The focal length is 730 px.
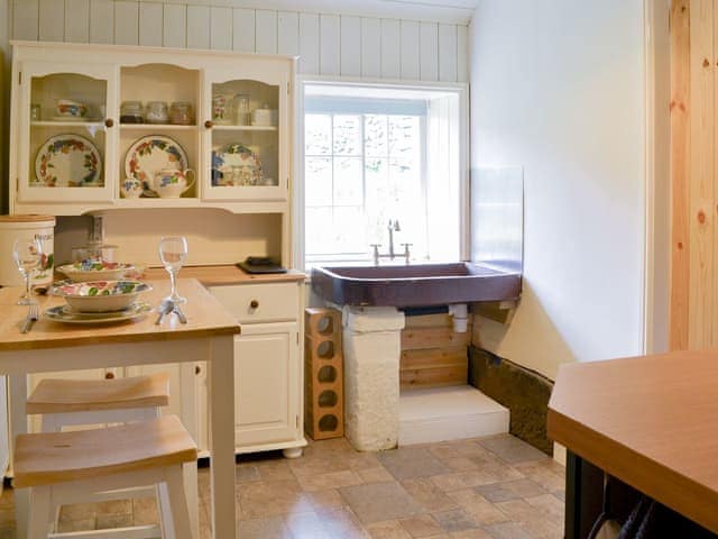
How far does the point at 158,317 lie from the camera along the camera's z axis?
6.21 ft

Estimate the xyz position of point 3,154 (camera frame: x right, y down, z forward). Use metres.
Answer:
(-1.66, -0.54, 3.44)

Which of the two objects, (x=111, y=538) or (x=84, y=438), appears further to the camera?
(x=111, y=538)

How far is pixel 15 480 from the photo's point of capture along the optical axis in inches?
61.8

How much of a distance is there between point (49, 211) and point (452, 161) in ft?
7.18

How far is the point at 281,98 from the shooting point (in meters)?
3.55

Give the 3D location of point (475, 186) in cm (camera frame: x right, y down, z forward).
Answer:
(66, -47, 417)

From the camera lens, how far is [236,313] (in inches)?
131

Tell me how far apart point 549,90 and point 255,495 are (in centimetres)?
223

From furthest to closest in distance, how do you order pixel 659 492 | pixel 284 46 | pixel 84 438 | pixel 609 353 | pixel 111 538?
1. pixel 284 46
2. pixel 609 353
3. pixel 111 538
4. pixel 84 438
5. pixel 659 492

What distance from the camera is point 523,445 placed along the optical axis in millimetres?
3596

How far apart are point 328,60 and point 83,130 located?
134cm

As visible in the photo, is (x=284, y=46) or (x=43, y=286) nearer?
(x=43, y=286)

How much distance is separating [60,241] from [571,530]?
2.98 metres

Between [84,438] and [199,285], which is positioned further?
[199,285]

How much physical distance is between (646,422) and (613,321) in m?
2.12

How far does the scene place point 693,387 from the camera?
1.22m

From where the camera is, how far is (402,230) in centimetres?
441

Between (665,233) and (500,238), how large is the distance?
3.83 ft

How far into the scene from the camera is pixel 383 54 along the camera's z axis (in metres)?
4.06

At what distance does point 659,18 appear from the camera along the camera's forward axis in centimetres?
276

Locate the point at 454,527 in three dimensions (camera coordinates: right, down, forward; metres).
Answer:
(0.36, 0.96, 2.73)

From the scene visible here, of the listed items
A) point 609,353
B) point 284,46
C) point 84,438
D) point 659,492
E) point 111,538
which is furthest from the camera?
point 284,46
